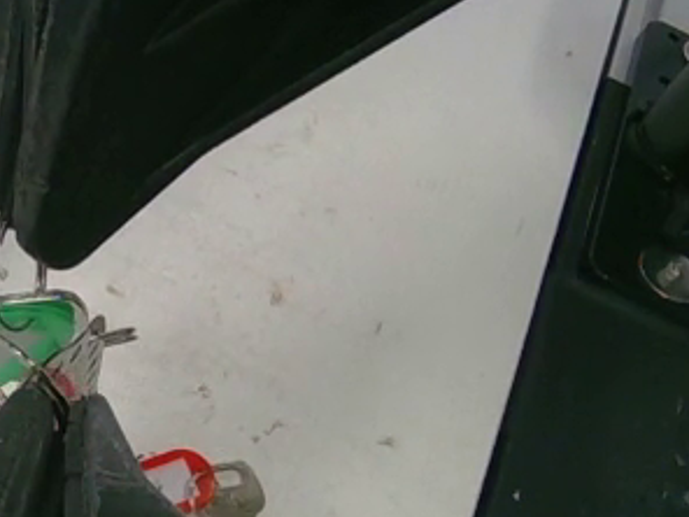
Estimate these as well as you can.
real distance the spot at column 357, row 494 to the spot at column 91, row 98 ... 27 cm
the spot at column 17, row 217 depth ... 14 cm
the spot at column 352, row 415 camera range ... 39 cm
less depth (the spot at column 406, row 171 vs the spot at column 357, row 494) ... the spot at column 357, row 494
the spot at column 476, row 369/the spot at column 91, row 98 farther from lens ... the spot at column 476, row 369
